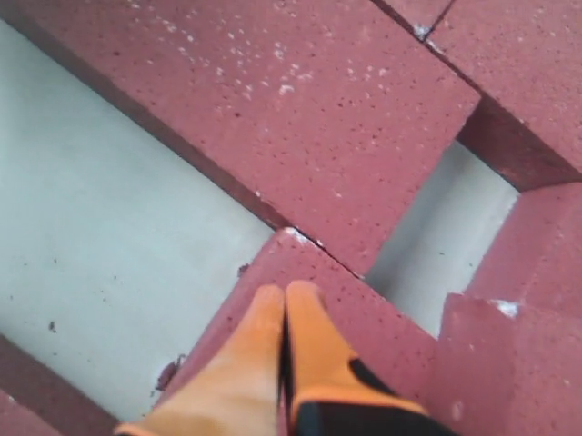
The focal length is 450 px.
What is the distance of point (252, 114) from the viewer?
0.683 feet

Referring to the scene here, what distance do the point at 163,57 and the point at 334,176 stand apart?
95 millimetres

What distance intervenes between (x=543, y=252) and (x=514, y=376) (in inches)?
3.65

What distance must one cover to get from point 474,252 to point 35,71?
266 mm

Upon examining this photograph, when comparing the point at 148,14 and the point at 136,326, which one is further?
the point at 136,326

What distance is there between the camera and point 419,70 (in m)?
0.23

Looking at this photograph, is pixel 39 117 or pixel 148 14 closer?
pixel 148 14

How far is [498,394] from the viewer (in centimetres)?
16.4

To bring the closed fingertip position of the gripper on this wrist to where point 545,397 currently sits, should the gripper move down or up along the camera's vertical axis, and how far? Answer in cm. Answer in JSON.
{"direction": "down", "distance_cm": 3.8}

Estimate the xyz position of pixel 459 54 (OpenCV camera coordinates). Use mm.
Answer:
(90, -77, 238)

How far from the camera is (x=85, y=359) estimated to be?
0.22 m

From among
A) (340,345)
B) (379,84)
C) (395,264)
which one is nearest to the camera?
(340,345)

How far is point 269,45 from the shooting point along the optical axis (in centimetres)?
21.5

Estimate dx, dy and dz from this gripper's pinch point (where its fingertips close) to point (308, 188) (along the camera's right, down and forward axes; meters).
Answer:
(0.009, -0.038, 0.089)

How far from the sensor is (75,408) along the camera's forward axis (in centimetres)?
20.0

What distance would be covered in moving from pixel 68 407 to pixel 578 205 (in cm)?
26.6

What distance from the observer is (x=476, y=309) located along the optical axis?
0.19 meters

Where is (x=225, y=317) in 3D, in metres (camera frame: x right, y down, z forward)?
(-0.028, 0.050, 0.193)

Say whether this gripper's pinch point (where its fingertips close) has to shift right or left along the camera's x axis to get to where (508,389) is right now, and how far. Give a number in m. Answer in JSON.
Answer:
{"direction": "right", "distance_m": 0.079}

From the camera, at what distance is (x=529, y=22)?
25.1 centimetres

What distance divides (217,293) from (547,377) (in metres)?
0.15

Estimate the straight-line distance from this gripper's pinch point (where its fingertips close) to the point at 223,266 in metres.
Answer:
0.13

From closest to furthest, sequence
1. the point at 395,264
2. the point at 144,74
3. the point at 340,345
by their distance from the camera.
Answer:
the point at 340,345
the point at 144,74
the point at 395,264

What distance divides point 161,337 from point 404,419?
0.19 metres

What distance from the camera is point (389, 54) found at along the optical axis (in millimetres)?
229

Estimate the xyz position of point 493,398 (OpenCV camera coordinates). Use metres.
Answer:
(0.075, 0.072, 0.166)

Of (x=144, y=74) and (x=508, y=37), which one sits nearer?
(x=144, y=74)
